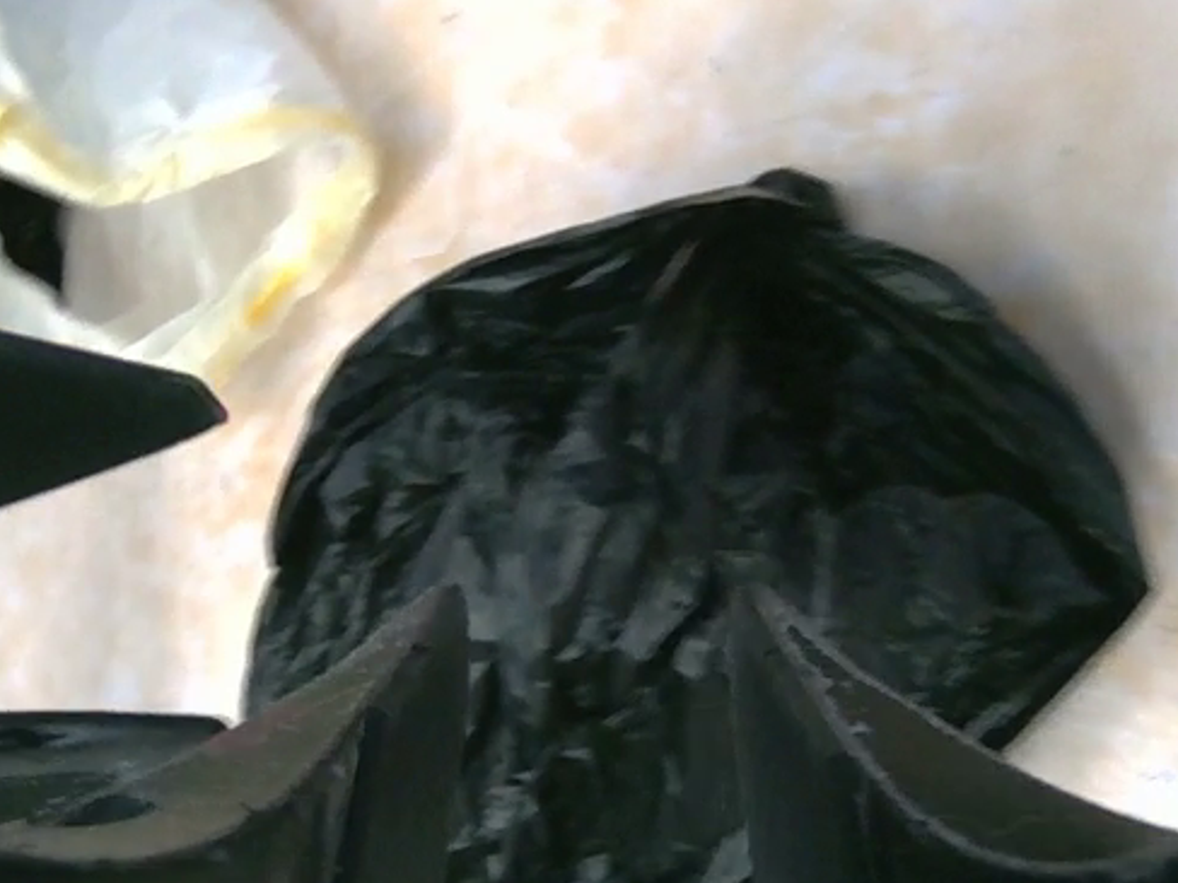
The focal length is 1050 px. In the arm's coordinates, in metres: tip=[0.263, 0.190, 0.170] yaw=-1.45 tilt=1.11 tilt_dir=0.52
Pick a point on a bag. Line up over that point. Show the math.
Bag: pixel (698, 401)
Where the gripper would land: (899, 590)
Error right in the image ≈ -0.036 m
Error up in the image ≈ 0.043 m
Image right, in the arm's axes = (cos(yaw), sin(yaw)) = (cos(-1.45), sin(-1.45)) = (0.121, -0.993)
Image up, in the arm's axes = (-sin(yaw), cos(yaw)) = (0.993, 0.121)
Move = error right × image right + error up × image up = -0.036 × (0.121, -0.993) + 0.043 × (0.993, 0.121) = (0.038, 0.041) m
Target = tip + move = (0.263, 0.190) + (0.038, 0.041) = (0.301, 0.231) m
Distance to move = √(0.038² + 0.041²) = 0.056 m
Lined up already (within 0.02 m)? 0.056 ≥ 0.02, so no
